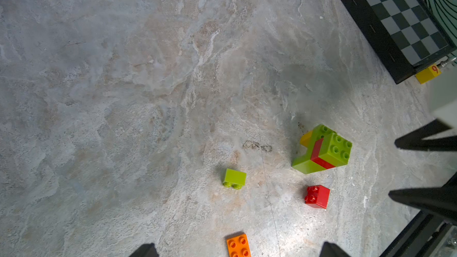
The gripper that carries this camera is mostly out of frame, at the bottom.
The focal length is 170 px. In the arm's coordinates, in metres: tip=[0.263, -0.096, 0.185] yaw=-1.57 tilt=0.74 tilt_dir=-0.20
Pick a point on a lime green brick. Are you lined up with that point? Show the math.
Lime green brick: pixel (234, 179)
Going straight down, the gripper lands at: (216, 219)
Error right in the picture ≈ 0.023 m
Error up in the picture ≈ 0.056 m
Picture right, in the arm's axes = (cos(yaw), sin(yaw)) = (cos(-1.57), sin(-1.57)) = (0.001, -1.000)
Picture up, in the arm's axes = (-sin(yaw), cos(yaw)) = (1.000, 0.001)
Move = error right · picture right + error up · picture up = 0.023 · (0.001, -1.000) + 0.056 · (1.000, 0.001) = (0.056, -0.023) m
New position = tip + move = (0.263, -0.096) + (0.056, -0.023) = (0.319, -0.119) m
Length of the move = √(0.056² + (-0.023)²) = 0.061 m
Lined up (within 0.02 m)? 0.061 ≥ 0.02, so no
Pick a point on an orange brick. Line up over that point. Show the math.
Orange brick: pixel (238, 245)
Going straight down, the gripper lands at: (216, 219)
Error right in the picture ≈ 0.032 m
Error up in the picture ≈ -0.035 m
Picture right, in the arm's axes = (cos(yaw), sin(yaw)) = (cos(-1.57), sin(-1.57)) = (0.001, -1.000)
Picture up, in the arm's axes = (-sin(yaw), cos(yaw)) = (1.000, 0.001)
Move = error right · picture right + error up · picture up = 0.032 · (0.001, -1.000) + (-0.035) · (1.000, 0.001) = (-0.035, -0.032) m
New position = tip + move = (0.263, -0.096) + (-0.035, -0.032) = (0.228, -0.128) m
Length of the move = √((-0.035)² + (-0.032)²) = 0.047 m
Already lined up (within 0.02 m)? 0.047 ≥ 0.02, so no
